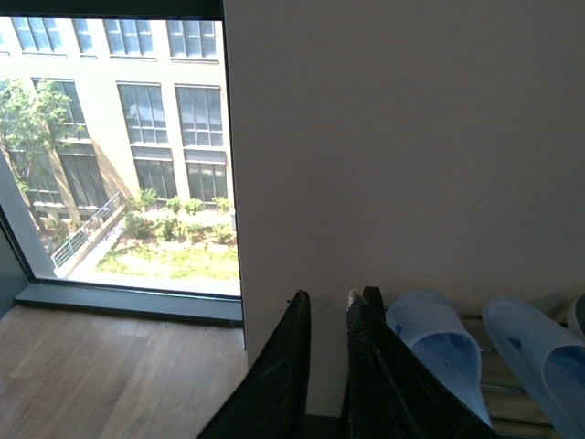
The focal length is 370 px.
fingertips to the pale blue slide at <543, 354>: 41 centimeters
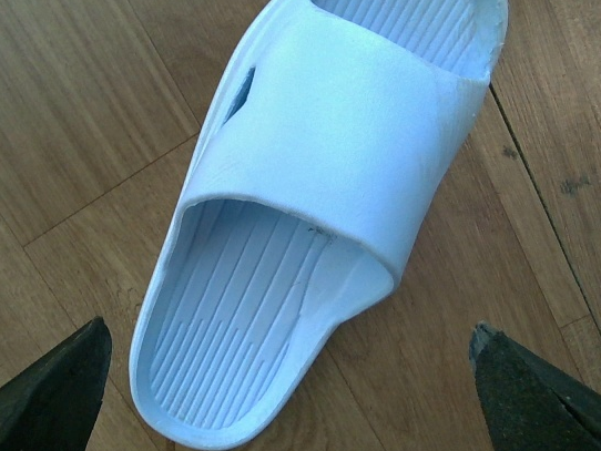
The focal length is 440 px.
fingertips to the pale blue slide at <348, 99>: 9 centimeters
